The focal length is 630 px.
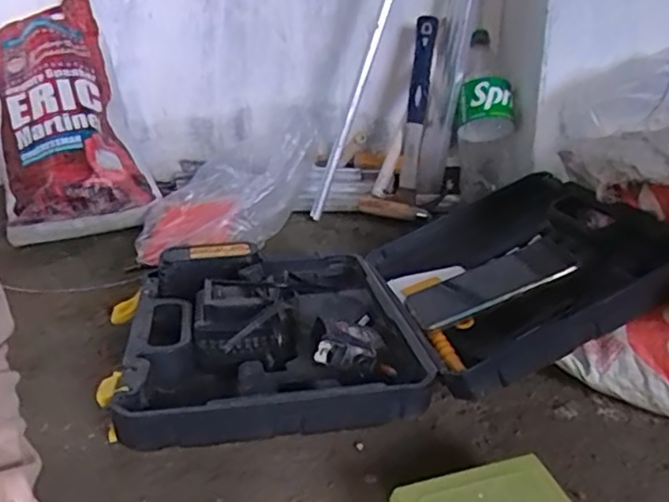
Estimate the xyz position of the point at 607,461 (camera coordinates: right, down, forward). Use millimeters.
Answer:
(220, 169, 498)

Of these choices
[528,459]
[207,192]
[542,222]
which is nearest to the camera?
[528,459]

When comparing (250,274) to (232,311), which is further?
(250,274)

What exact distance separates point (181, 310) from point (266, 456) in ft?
0.66

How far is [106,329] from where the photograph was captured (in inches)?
28.63

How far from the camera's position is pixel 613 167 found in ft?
2.02

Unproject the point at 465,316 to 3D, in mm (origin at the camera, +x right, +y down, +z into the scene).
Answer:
(134, 66, 632)

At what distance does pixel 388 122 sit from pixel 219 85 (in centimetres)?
32.2

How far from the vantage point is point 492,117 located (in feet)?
3.47

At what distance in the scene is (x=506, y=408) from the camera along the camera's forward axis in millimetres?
576

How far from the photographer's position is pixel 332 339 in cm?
56.8

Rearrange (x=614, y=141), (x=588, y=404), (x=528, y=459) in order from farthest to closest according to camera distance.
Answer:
(x=614, y=141) → (x=588, y=404) → (x=528, y=459)

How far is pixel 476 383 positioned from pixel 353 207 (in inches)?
22.77

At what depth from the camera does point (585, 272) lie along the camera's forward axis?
2.089 feet

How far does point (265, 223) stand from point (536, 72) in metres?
0.52

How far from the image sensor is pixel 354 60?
1116 millimetres

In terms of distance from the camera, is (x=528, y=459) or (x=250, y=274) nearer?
(x=528, y=459)

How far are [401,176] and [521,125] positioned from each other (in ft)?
0.74

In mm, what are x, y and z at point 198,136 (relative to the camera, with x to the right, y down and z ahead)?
(-253, -212, 1171)

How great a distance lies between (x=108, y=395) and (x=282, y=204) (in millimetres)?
456

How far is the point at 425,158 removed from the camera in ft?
3.65

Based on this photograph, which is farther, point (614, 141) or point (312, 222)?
point (312, 222)

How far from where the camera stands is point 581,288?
610mm
